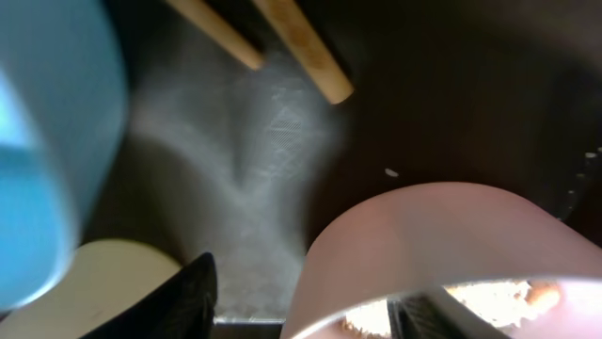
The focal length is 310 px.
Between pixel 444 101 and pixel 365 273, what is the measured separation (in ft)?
0.182

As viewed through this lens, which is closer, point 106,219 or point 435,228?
point 435,228

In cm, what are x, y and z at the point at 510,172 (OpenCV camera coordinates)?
(7.3, 0.2, 10.4)

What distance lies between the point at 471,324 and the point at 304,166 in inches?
2.61

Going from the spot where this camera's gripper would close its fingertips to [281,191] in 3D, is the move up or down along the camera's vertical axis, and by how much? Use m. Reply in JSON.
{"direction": "up", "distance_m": 0.026}

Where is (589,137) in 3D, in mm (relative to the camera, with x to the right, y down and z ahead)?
(92, -10, 95)

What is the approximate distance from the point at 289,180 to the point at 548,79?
0.084m

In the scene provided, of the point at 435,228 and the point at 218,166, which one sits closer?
the point at 435,228

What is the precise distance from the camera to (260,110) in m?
0.096

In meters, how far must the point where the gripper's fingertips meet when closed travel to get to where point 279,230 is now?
0.034

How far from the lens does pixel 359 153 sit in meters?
0.103

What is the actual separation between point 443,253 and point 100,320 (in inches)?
4.39

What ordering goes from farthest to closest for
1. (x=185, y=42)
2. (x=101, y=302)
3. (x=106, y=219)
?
1. (x=106, y=219)
2. (x=101, y=302)
3. (x=185, y=42)

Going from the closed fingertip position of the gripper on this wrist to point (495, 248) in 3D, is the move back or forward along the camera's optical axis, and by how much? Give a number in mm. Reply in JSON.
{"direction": "back", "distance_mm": 17}

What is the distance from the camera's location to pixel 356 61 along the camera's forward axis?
0.085m

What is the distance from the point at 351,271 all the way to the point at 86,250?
11.6 cm

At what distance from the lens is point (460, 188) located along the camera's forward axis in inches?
4.09

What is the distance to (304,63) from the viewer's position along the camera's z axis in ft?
0.273

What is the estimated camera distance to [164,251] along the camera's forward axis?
0.138 m

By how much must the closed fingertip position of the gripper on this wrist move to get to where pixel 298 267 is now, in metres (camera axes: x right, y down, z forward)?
(0.000, 0.011, 0.046)

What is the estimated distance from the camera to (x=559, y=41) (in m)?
0.080

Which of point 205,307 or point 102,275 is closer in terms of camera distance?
point 205,307

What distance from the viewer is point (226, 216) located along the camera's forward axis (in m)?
0.123

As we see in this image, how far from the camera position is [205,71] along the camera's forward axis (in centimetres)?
8.9

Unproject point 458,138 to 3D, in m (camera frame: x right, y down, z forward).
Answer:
(0.052, -0.009, 0.098)

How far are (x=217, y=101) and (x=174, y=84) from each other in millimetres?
14

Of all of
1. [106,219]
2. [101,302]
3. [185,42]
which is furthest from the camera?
[106,219]
